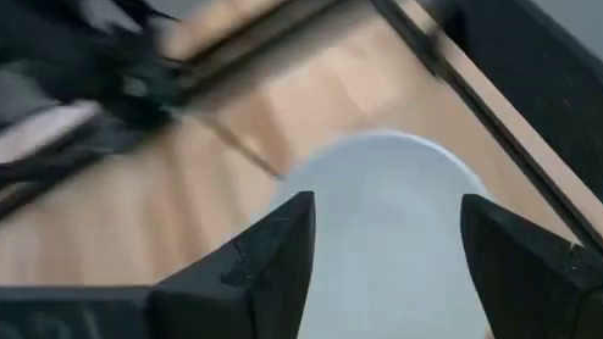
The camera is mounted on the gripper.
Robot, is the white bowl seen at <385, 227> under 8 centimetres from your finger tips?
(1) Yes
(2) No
2
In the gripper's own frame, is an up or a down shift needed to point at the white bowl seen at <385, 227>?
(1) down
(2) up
1
